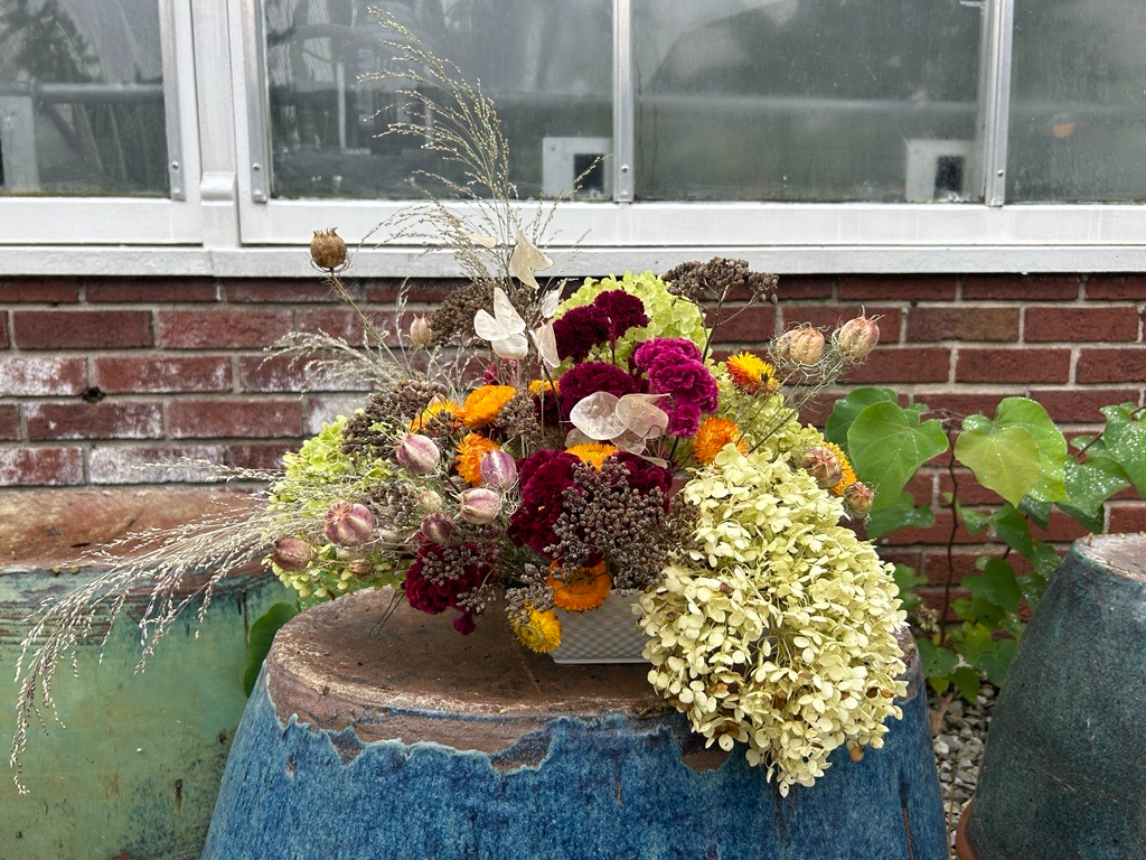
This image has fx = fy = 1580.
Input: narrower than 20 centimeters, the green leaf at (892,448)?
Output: Yes.
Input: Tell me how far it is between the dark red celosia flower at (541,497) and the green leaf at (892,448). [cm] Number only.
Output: 50
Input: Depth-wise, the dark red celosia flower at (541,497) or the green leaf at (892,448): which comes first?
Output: dark red celosia flower
